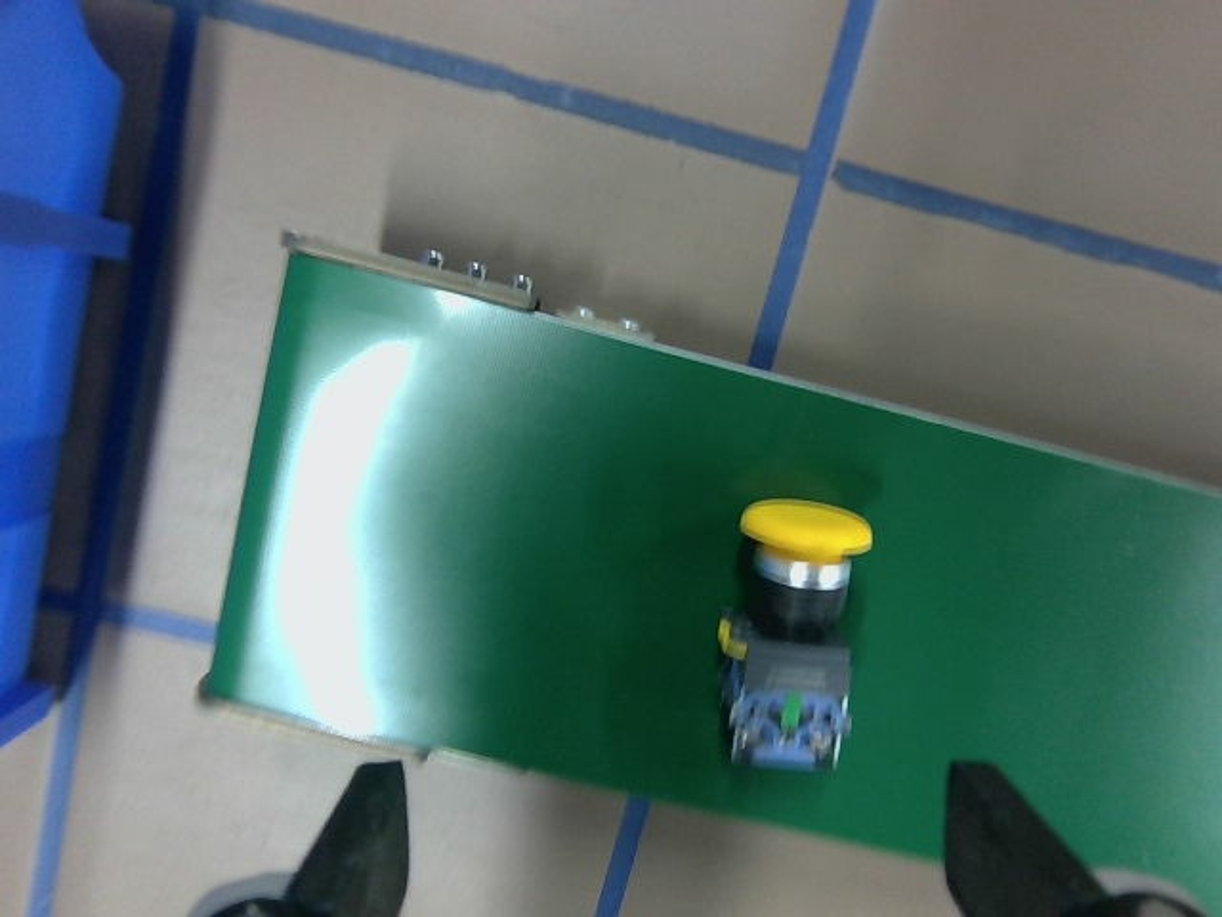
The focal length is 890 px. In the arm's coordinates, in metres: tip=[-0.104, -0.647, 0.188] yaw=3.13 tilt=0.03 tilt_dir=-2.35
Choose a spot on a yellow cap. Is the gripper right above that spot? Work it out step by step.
Yellow cap: at (816, 533)
Going straight down, the gripper lands at: (648, 599)
Offset right in the image: about 0.053 m
Offset up in the image: about 0.024 m
Image right, in the arm's axes = (cos(yaw), sin(yaw)) = (cos(3.13), sin(3.13)) = (-1.000, 0.012)
Image up, in the arm's axes = (-sin(yaw), cos(yaw)) = (-0.012, -1.000)
Move = offset right * image right + offset up * image up = 0.053 * (-1.000, 0.012) + 0.024 * (-0.012, -1.000) = (-0.053, -0.023) m
Target = tip + move = (-0.104, -0.647) + (-0.053, -0.023) = (-0.157, -0.670) m
Length of the move = sqrt((-0.053)^2 + (-0.023)^2) = 0.058 m
Lined up (within 0.02 m)? 0.058 >= 0.02, so no
